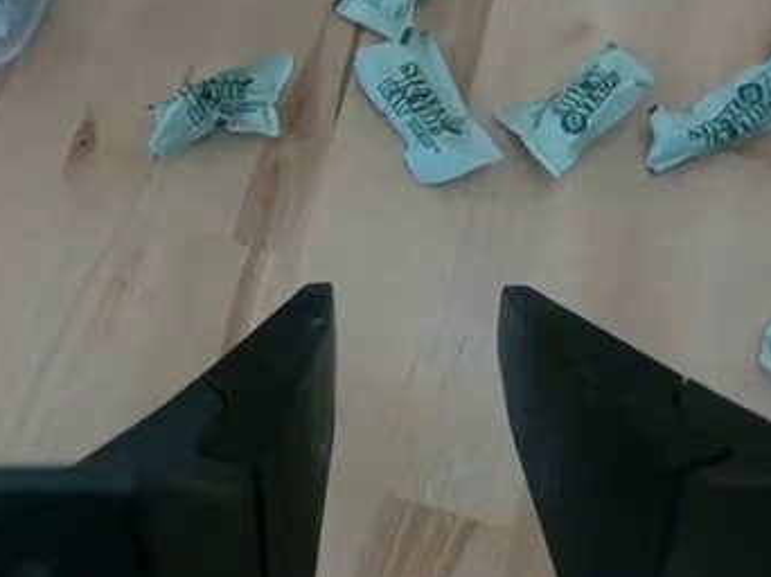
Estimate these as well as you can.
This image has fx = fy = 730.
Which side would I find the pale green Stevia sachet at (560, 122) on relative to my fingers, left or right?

Right.

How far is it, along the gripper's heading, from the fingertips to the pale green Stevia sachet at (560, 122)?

14.5 centimetres.

